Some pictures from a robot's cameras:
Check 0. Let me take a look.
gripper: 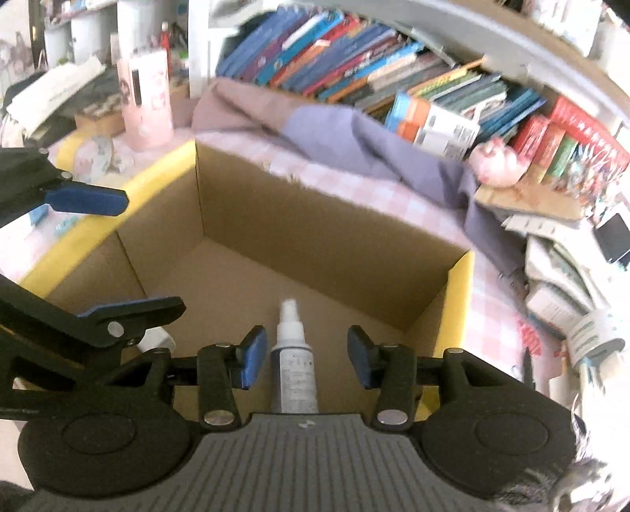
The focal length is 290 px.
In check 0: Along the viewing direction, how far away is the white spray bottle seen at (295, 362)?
roughly 20.3 cm
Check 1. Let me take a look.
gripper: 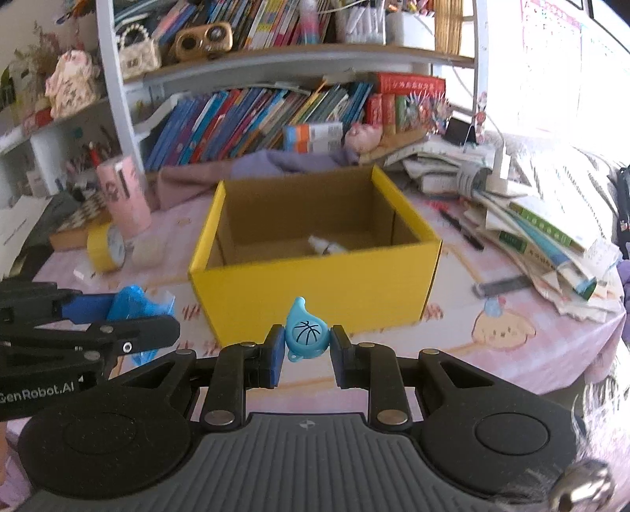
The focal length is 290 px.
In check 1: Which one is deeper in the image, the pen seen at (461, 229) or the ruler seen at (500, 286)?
the pen
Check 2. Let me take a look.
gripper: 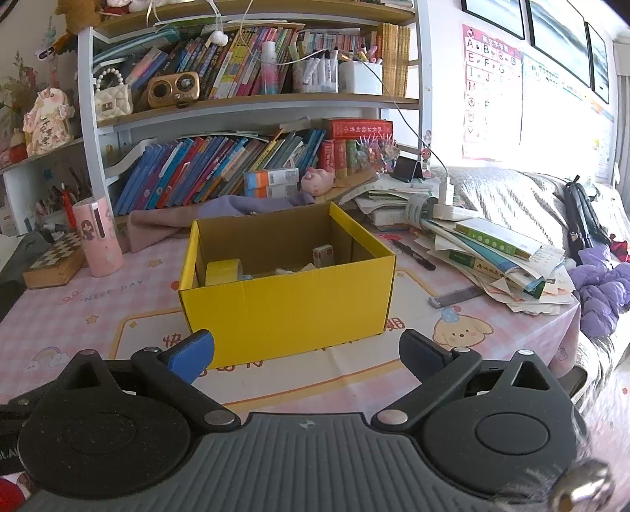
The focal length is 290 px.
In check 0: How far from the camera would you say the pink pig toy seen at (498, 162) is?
roughly 35.3 cm
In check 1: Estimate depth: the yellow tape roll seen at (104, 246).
roughly 40.8 cm
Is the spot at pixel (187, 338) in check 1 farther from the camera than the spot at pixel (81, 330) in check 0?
yes
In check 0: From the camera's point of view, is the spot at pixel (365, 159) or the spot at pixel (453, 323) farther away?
the spot at pixel (365, 159)
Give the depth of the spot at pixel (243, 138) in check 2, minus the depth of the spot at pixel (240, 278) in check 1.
50.3 cm
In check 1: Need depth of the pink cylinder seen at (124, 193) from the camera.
roughly 49.0 cm
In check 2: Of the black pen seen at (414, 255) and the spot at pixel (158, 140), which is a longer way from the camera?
the spot at pixel (158, 140)
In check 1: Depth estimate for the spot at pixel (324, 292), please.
roughly 27.9 cm
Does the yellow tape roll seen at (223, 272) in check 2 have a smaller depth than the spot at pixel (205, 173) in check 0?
no
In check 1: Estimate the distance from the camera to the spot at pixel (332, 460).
roughly 4.5 cm
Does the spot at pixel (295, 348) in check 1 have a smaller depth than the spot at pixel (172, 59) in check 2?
yes
